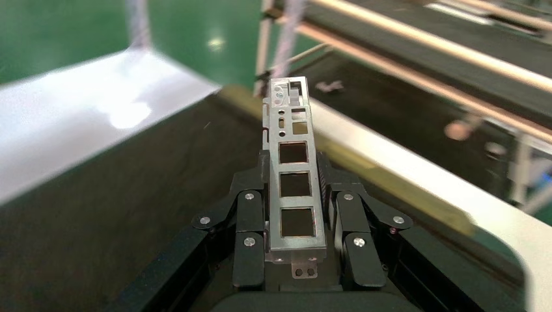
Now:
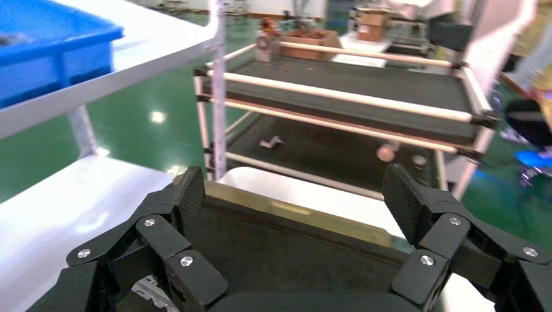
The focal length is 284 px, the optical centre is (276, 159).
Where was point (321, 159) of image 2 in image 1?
[381, 118]
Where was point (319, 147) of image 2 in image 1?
[383, 105]
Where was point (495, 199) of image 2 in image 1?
out of view
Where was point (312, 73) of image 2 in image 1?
[403, 15]
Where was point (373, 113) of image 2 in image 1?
[472, 75]
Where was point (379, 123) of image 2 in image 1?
[474, 89]
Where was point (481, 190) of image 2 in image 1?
out of view
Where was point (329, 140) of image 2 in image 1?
[396, 100]
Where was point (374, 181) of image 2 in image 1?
[435, 157]
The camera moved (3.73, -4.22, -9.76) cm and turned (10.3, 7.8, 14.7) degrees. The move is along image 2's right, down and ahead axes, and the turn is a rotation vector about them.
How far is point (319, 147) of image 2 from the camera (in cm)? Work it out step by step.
Same point in image 1: (383, 105)
Lens distortion: small
Corrected for the turn = (383, 105) rotated by (-10.3, -7.8, -14.7) degrees = (329, 138)
Shift in x = 329 - 319 = 10 px
Pixels from centre = 329 - 276 = 53 px
Depth = (focal length × move right - pixels from centre × move ahead) / shift = (284 × 3.73 - 53 × (-9.76)) / 10 = (1059.32 - (-517.28)) / 10 = 1576.6 / 10 = 157.7 cm
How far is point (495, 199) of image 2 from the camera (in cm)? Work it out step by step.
Same point in image 1: out of view, so can't triangulate
Estimated depth ≈ 199.4 cm
